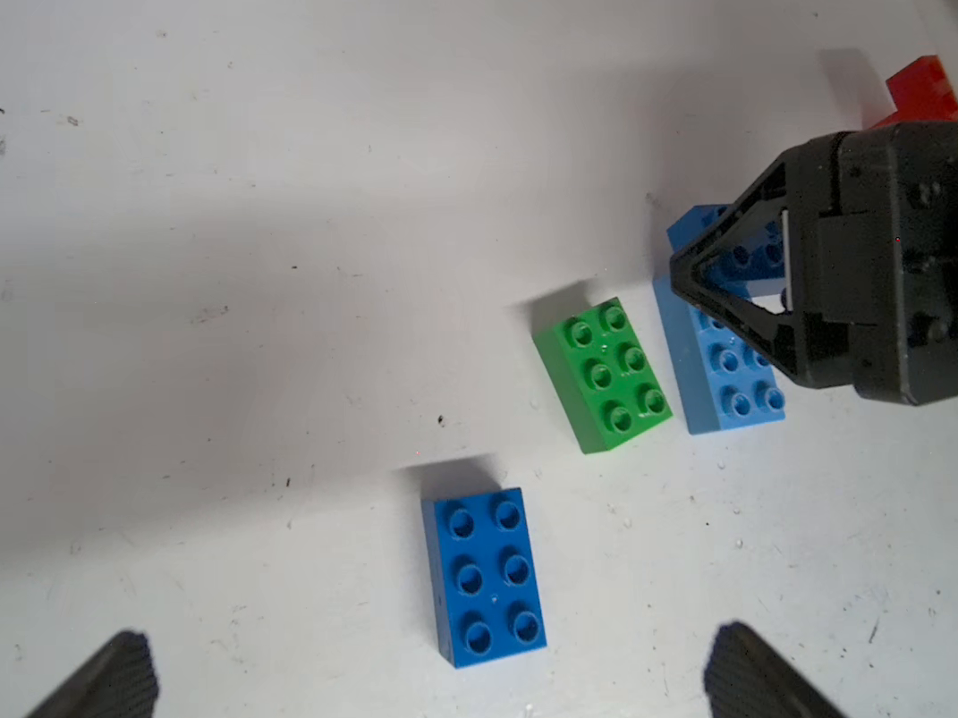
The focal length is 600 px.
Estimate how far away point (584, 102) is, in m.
0.283
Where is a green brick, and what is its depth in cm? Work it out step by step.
Location: (591, 351)
Edges: (559, 397), (646, 358)
Apparent size = √((646 − 559)² + (397 − 358)²) = 95 px
Real size ≈ 3.6 cm
Depth = focal length × real size ÷ apparent size = 600 × 3.6 ÷ 95 = 22.7 cm
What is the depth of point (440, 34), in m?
0.274
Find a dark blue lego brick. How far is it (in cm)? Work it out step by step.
Location: (478, 530)
Edges: (433, 586), (533, 569)
Apparent size = √((533 − 433)² + (586 − 569)²) = 101 px
Real size ≈ 3.4 cm
Depth = focal length × real size ÷ apparent size = 600 × 3.4 ÷ 101 = 20.2 cm
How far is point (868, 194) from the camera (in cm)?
14.9
